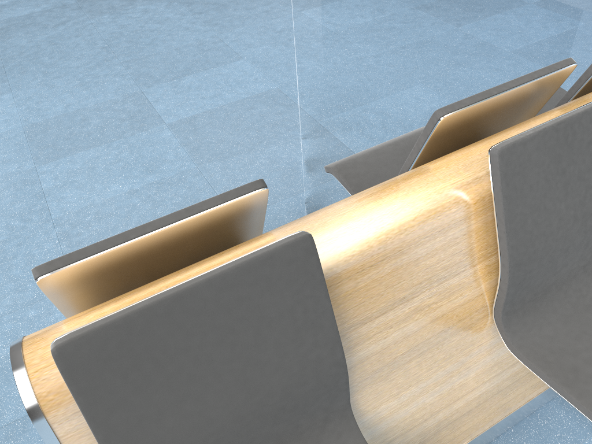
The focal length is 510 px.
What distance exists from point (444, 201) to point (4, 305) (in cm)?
179

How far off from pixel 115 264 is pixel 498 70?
9.53 ft

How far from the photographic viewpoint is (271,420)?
1058 mm

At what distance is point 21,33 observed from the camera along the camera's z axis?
4.15 metres

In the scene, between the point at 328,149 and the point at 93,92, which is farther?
the point at 93,92

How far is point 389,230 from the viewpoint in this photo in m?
1.15

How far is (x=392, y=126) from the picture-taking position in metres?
2.83

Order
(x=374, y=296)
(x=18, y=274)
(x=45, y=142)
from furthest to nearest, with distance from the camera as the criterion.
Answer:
(x=45, y=142) → (x=18, y=274) → (x=374, y=296)

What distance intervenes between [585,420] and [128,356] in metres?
1.42

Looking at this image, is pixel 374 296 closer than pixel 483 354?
Yes

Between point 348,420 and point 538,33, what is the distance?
3349 millimetres

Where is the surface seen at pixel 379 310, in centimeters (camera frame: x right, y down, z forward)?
(19, 21, 119)

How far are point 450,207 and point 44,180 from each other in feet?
7.30

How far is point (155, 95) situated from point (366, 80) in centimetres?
134

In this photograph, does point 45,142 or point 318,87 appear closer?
point 45,142

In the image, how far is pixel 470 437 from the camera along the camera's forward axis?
150cm

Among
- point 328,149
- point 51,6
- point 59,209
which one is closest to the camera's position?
point 59,209

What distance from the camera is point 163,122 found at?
119 inches

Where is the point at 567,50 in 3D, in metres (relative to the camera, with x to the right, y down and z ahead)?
(1.77, -1.12, 3.35)

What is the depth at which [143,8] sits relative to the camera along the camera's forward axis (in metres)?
4.39

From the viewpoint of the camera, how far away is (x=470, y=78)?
10.4 feet

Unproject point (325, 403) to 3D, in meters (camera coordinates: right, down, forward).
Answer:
(0.07, 0.40, 1.13)

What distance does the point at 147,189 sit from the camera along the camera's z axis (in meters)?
2.56
